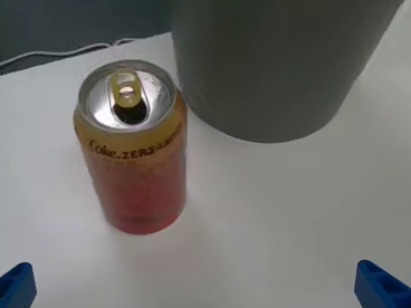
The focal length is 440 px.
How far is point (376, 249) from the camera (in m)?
0.326
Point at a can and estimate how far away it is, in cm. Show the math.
Position in the image: (130, 154)
Edge pixels: (80, 147), (185, 147)
Size in pixels = 185 - 80 = 105 px
Physical size ≈ 6.1 cm
Distance = focal length · physical size / size in pixels = 440 · 6.1 / 105 = 25.6 cm
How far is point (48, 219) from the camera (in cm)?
33.2
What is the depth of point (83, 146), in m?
0.244
